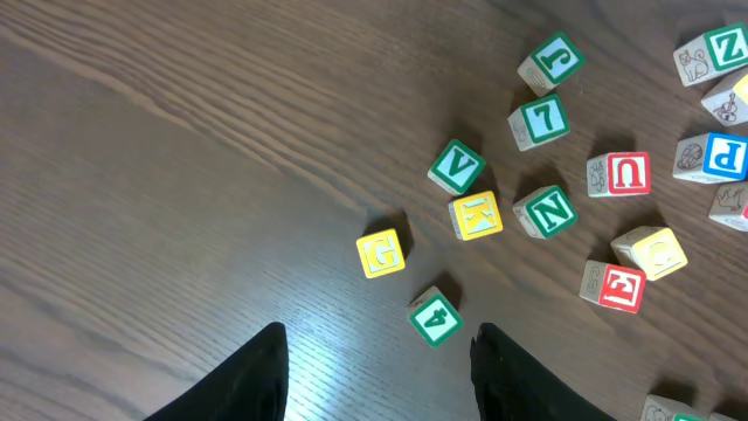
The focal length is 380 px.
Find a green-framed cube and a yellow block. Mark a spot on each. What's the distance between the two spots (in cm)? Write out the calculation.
Green-framed cube: at (458, 165), depth ≈ 27.6 cm
Yellow block: at (380, 252), depth ≈ 27.8 cm
Difference across the image ≈ 8.5 cm
Depth difference = 27.8 - 27.6 = 0.2 cm
Distance = √(difference across the image² + depth difference²) = √(8.5² + 0.2²) = 8.5 cm
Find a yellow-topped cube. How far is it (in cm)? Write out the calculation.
Location: (473, 209)
Opposite edges: (452, 222), (498, 209)
Size in pixels = √((498 - 452)² + (222 - 209)²) = 48 px
Physical size ≈ 3.4 cm
Depth = focal length · physical size / size in pixels = 380 · 3.4 / 48 = 26.9 cm
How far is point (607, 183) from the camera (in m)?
0.272
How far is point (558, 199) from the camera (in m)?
0.272
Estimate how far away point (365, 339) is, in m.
0.308
